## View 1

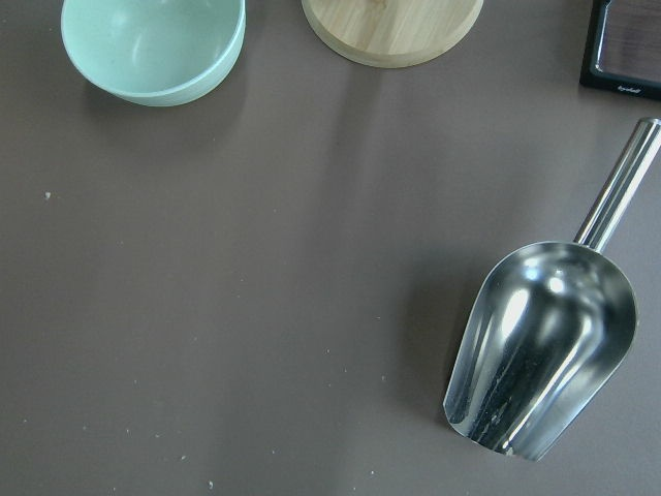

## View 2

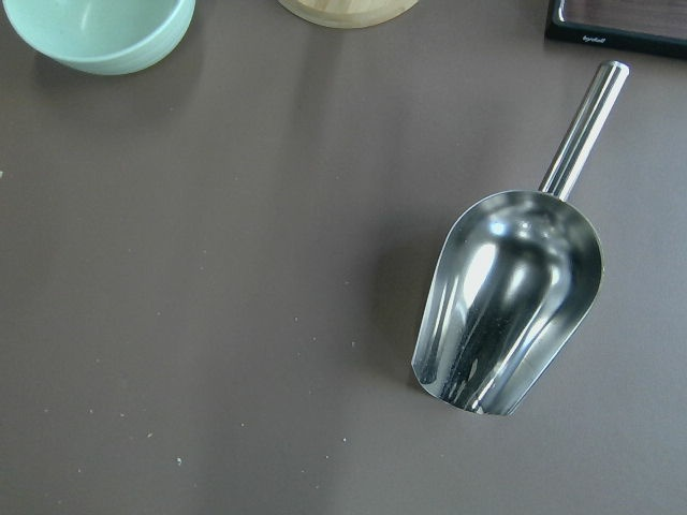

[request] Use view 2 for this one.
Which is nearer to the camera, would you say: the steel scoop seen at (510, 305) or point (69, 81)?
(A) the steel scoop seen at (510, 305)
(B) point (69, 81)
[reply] A
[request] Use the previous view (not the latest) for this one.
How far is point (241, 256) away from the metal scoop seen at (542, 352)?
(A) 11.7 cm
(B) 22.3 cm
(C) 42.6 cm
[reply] B
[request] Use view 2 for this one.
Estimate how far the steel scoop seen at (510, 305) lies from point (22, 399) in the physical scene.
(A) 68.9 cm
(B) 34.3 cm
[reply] B
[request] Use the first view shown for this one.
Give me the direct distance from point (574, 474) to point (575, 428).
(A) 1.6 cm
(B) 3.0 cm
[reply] B
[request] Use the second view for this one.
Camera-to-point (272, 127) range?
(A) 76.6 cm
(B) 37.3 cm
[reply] B
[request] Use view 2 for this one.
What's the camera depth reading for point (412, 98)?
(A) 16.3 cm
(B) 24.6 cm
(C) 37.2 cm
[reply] C
